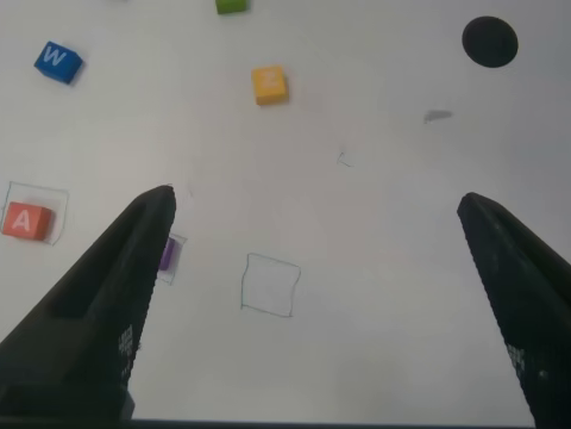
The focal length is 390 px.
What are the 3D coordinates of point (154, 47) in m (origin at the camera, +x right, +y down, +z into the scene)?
(-0.132, -0.167, 0.387)

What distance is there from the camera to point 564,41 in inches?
15.88

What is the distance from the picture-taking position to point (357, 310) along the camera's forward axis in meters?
0.348

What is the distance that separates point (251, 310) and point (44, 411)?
28.1 centimetres

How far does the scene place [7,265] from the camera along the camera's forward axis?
0.345m

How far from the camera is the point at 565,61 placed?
39.9cm

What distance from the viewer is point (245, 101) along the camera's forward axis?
0.380 metres

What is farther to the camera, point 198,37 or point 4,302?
point 198,37

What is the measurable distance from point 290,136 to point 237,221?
0.097 m

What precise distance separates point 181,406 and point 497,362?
28.3cm

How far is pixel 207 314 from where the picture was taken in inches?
13.52

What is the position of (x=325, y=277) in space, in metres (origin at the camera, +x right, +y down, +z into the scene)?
(0.036, 0.057, 0.352)

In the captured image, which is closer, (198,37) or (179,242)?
(179,242)

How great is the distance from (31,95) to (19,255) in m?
0.155

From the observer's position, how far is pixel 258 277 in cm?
35.0

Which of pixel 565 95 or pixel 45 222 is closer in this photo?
pixel 45 222

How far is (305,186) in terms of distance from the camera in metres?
0.367

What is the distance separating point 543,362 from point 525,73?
1.341ft

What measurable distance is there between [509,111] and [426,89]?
3.42 inches

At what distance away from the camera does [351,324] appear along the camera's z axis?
34.6 cm

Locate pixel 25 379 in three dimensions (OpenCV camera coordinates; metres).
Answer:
(-0.047, 0.030, 0.069)
